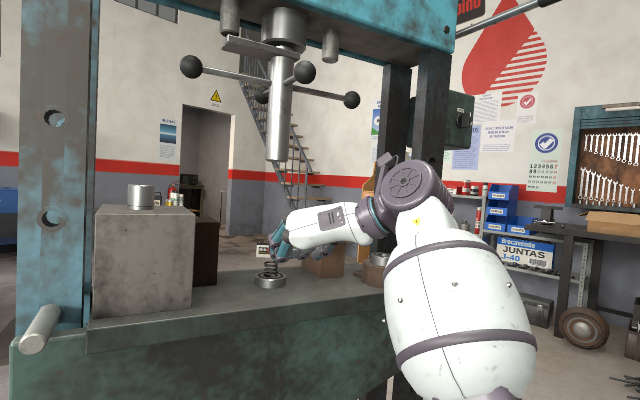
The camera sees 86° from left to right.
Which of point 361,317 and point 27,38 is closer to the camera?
point 27,38

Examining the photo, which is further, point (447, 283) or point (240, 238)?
point (240, 238)

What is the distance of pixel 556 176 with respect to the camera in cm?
374.1

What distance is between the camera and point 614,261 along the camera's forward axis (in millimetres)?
3403

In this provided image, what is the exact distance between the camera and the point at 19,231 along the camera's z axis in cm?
50.4

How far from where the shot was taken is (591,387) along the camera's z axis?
2239 mm

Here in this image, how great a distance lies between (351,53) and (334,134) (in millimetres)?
5140

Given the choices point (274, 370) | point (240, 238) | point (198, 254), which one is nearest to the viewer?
point (274, 370)

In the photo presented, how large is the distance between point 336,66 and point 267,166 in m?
2.526

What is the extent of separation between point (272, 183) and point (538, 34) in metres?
5.038

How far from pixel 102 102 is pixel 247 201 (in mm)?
3031

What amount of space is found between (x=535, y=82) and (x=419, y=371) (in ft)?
14.776

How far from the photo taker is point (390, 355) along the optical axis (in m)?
0.828

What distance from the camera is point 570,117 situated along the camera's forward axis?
144.12 inches

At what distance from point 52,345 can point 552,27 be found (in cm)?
486.5

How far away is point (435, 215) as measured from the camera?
0.420 metres

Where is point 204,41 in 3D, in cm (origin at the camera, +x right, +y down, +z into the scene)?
(-207.3, -284.5, 622.0)

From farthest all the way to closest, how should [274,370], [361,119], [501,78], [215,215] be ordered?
1. [215,215]
2. [361,119]
3. [501,78]
4. [274,370]

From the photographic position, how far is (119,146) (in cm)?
539.9

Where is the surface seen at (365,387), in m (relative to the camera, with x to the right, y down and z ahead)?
(0.105, 0.432, 0.798)

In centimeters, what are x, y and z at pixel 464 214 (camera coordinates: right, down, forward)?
(184.9, 18.6, 443.4)

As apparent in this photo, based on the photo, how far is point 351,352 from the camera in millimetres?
771

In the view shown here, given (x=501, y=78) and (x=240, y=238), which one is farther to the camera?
(x=240, y=238)
